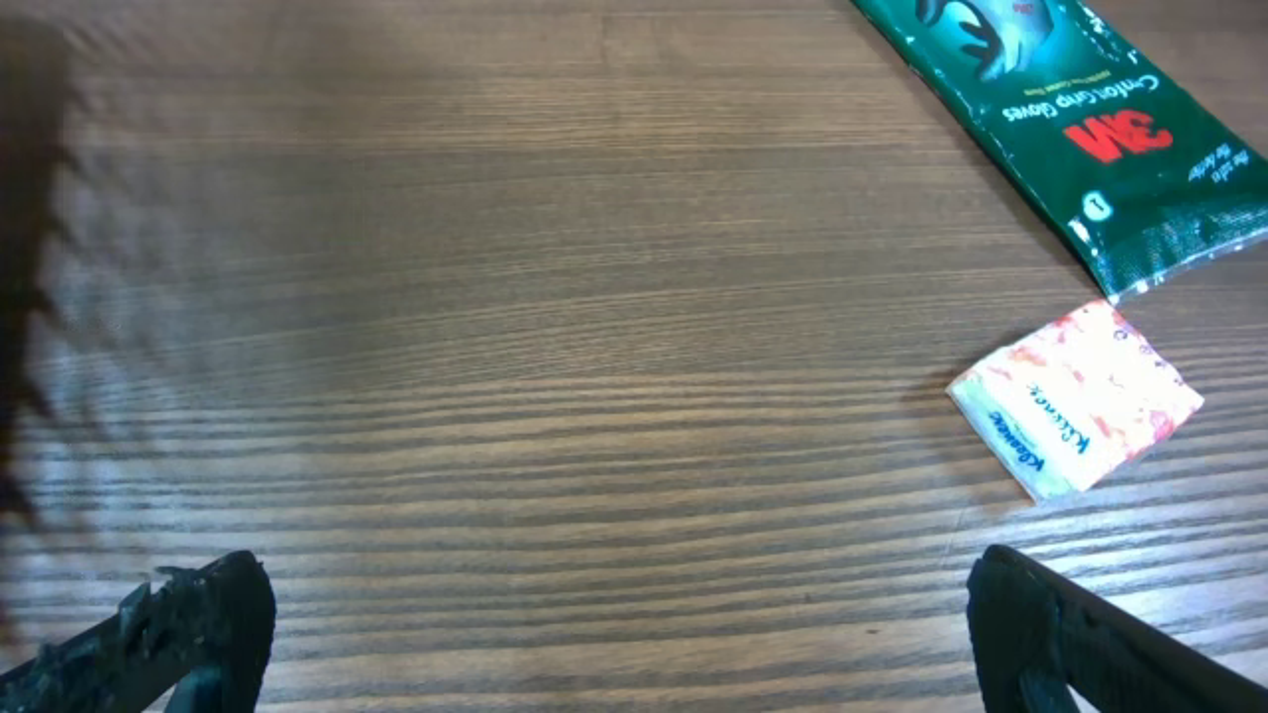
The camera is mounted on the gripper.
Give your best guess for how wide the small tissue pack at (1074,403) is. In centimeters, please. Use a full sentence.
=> A grasp on the small tissue pack at (1074,403) requires a jaw opening of about 5.4 cm.
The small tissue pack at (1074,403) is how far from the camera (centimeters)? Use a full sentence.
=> The small tissue pack at (1074,403) lies at roughly 23.3 cm from the camera.
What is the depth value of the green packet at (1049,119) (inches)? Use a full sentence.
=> The depth of the green packet at (1049,119) is 13.2 in.
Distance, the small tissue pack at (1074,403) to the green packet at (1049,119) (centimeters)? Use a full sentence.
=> A straight line from the small tissue pack at (1074,403) to the green packet at (1049,119) would be 18.4 cm long.
